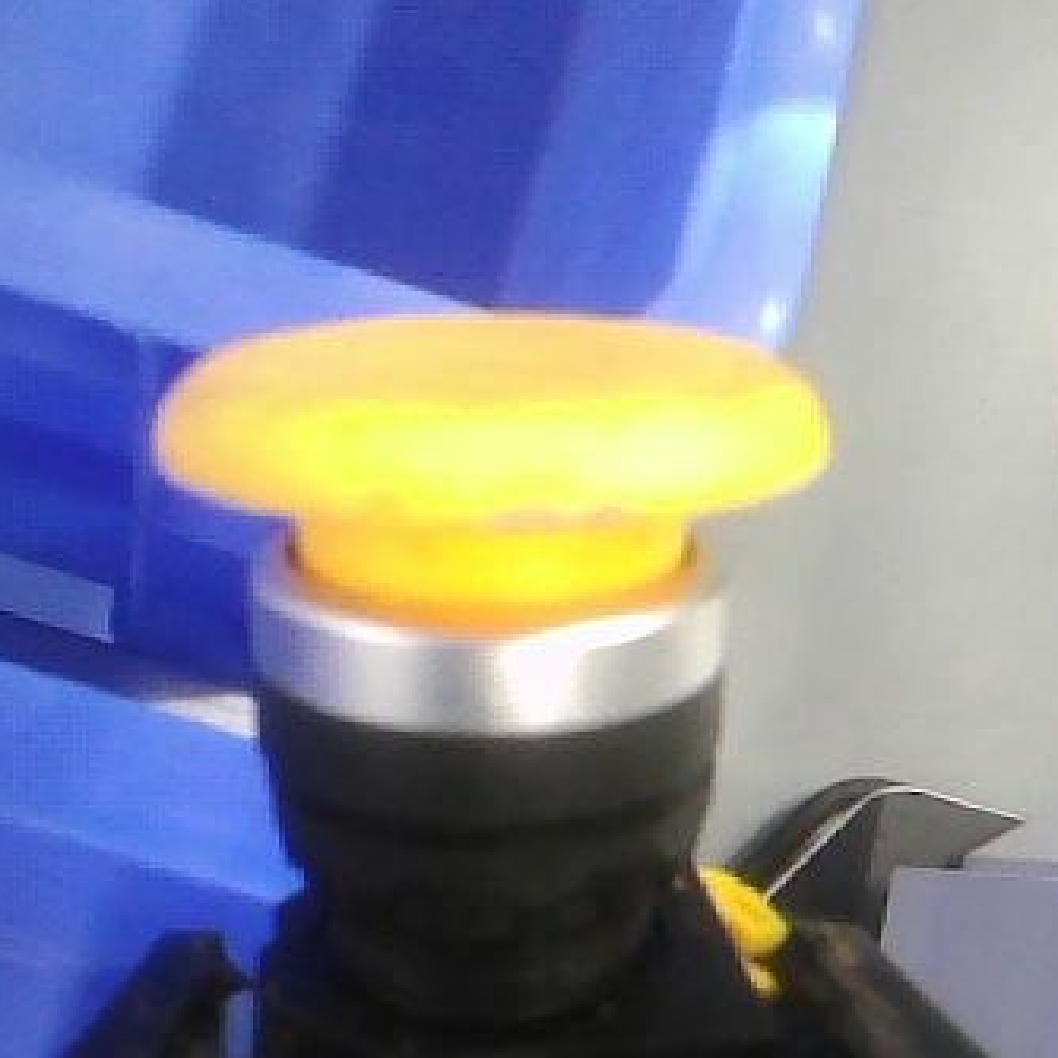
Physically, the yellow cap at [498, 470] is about 3.7 centimetres in length.
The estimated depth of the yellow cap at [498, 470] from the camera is 8.0 centimetres.
